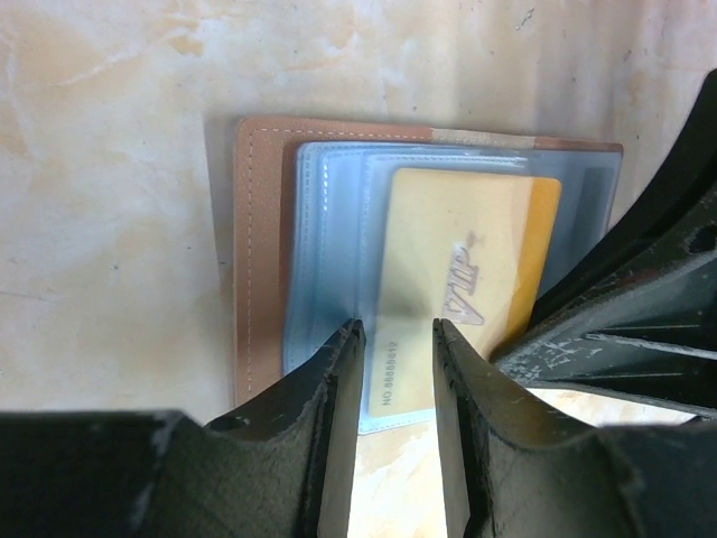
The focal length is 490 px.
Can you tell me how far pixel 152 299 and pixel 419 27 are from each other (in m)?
0.110

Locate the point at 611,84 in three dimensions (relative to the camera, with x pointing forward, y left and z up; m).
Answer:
(0.194, -0.106, 0.077)

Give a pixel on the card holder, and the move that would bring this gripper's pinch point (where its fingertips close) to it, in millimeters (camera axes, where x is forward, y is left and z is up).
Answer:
(258, 258), offset (-11, 39, 22)

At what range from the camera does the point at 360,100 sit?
0.143 metres

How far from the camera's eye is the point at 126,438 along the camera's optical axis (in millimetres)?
34

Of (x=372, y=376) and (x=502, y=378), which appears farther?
(x=372, y=376)

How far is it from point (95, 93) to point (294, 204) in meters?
0.052

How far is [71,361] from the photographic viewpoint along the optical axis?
4.84 inches

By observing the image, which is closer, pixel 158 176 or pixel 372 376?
pixel 158 176

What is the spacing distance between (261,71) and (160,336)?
7.5cm

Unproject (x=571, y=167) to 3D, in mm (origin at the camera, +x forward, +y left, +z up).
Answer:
(175, -80, 38)

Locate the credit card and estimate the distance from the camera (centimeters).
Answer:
(462,263), 15.3 centimeters

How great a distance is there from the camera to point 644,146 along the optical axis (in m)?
0.214

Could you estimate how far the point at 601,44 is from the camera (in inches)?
7.30

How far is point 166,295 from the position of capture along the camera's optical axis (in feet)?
0.426

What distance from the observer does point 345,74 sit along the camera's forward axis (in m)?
0.139

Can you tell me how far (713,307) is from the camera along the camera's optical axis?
145 millimetres

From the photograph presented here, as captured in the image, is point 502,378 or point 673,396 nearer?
point 502,378
